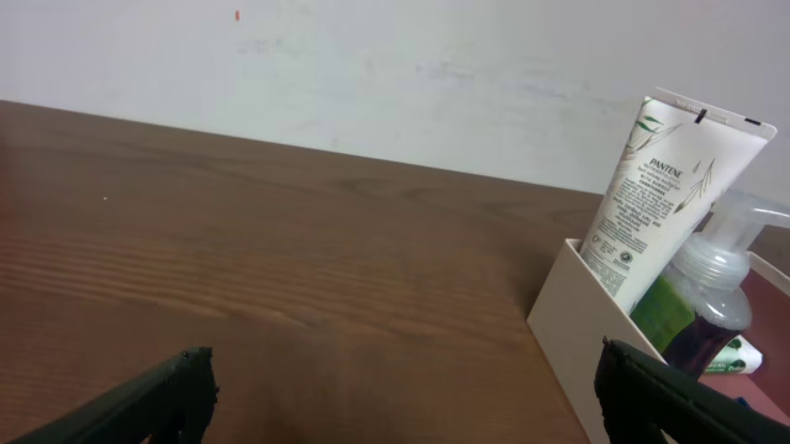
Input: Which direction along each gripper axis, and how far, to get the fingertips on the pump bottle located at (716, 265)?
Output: Right 8.2 inches, down 2.6 inches, forward 5.8 inches.
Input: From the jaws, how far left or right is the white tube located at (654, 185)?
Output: Right 6.5 inches.
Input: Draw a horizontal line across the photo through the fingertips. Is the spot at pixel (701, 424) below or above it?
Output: Below.
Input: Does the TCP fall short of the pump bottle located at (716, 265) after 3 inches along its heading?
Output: Yes.
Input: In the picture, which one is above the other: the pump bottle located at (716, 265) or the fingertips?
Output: The pump bottle located at (716, 265).
